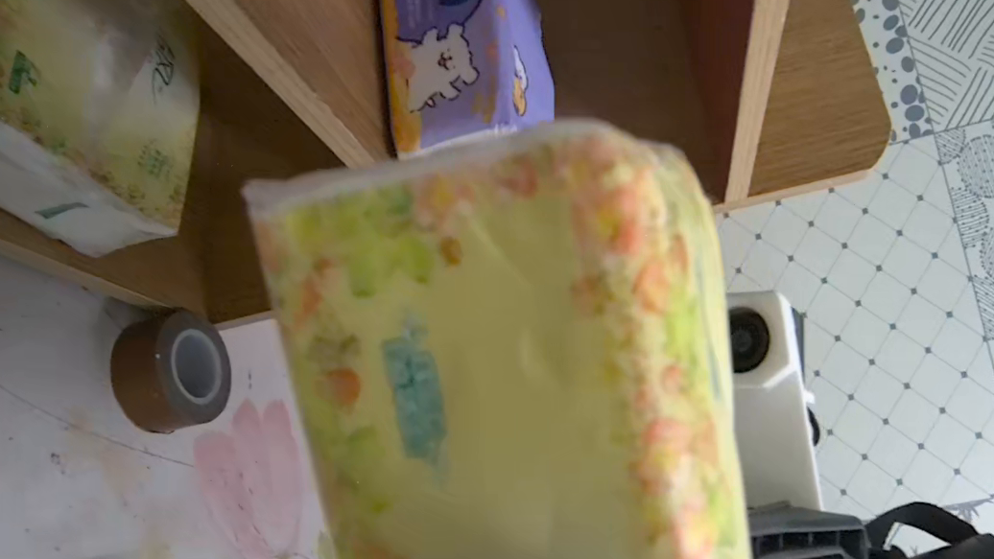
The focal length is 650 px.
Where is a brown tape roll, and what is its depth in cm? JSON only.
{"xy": [171, 364], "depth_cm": 32.6}
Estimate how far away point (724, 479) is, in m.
0.079
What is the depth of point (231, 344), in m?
0.418
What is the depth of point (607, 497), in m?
0.075
